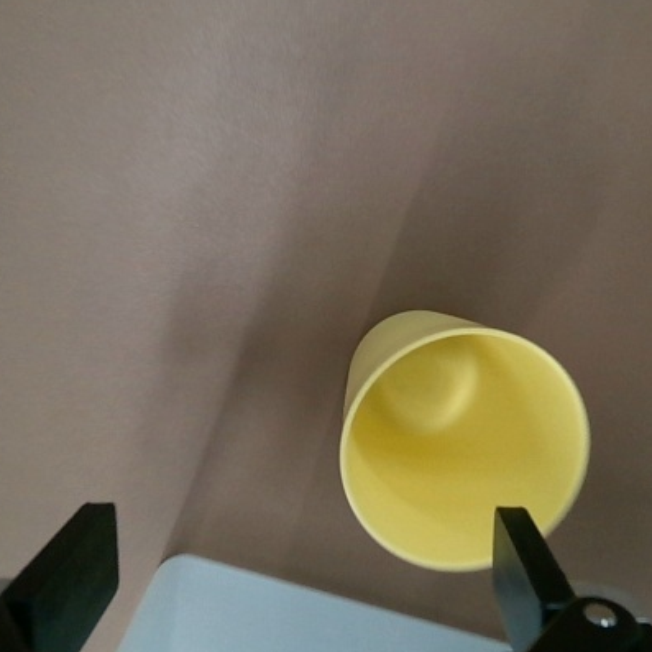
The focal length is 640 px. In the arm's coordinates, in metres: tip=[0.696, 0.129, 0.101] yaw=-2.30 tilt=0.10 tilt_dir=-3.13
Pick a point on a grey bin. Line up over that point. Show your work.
Grey bin: at (309, 623)
Going straight down, the gripper lands at: (306, 380)
Gap right in the image ≈ -0.002 m
Gap up in the image ≈ -0.113 m
Image right, in the arm's axes = (cos(yaw), sin(yaw)) = (cos(-2.30), sin(-2.30)) = (-0.666, -0.746)
Image up, in the arm's axes = (-sin(yaw), cos(yaw)) = (0.746, -0.666)
Move = gap right * image right + gap up * image up = -0.002 * (-0.666, -0.746) + (-0.113) * (0.746, -0.666) = (-0.083, 0.077) m
New position = tip + move = (0.696, 0.129) + (-0.083, 0.077) = (0.613, 0.206) m
Distance to move = sqrt((-0.083)^2 + 0.077^2) = 0.113 m
Lined up before the move (within 0.02 m)? 0.113 >= 0.02, so no
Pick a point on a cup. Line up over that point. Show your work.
Cup: at (467, 440)
Going straight down, the gripper lands at: (306, 380)
Gap right in the image ≈ 0.063 m
Gap up in the image ≈ -0.020 m
Image right, in the arm's axes = (cos(yaw), sin(yaw)) = (cos(-2.30), sin(-2.30)) = (-0.666, -0.746)
Image up, in the arm's axes = (-sin(yaw), cos(yaw)) = (0.746, -0.666)
Move = gap right * image right + gap up * image up = 0.063 * (-0.666, -0.746) + (-0.020) * (0.746, -0.666) = (-0.057, -0.034) m
New position = tip + move = (0.696, 0.129) + (-0.057, -0.034) = (0.639, 0.095) m
Distance to move = sqrt((-0.057)^2 + (-0.034)^2) = 0.066 m
Lined up before the move (within 0.02 m)? 0.066 >= 0.02, so no
